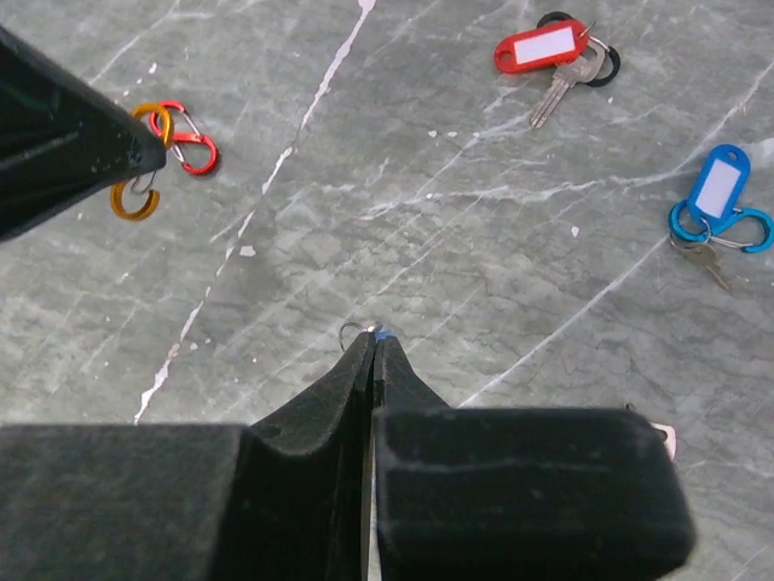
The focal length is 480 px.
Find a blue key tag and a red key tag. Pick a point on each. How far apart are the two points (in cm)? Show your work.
Blue key tag: pixel (721, 180), depth ≈ 23.8 cm
Red key tag: pixel (558, 42), depth ≈ 25.0 cm
Gap in the image plane ≈ 10.9 cm
Depth gap = 25.0 - 23.8 = 1.2 cm
Total distance = sqrt(gap in the image plane^2 + depth gap^2) = sqrt(10.9^2 + 1.2^2) = 11.0 cm
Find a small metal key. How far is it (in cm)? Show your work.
Pixel: (578, 72)
Opposite edges: (534, 110), (604, 46)
Span in the image = sqrt((604 - 534)^2 + (110 - 46)^2) = 95 px
Physical span ≈ 4.8 cm
Depth = focal length * physical span / span in the image = 480 * 4.8 / 95 = 24.3 cm
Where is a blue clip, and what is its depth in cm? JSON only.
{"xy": [747, 212], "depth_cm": 23.9}
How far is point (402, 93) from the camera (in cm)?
26.7
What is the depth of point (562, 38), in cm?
24.9
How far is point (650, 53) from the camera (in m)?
0.257
